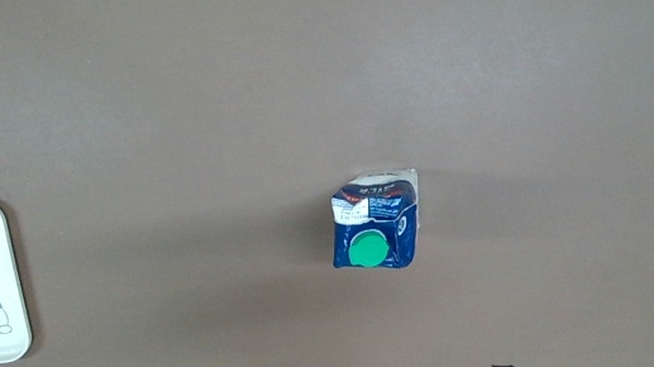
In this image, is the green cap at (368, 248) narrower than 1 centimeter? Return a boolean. false
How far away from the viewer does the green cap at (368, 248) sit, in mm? The camera is 425 millimeters from the green cap at (368, 248).
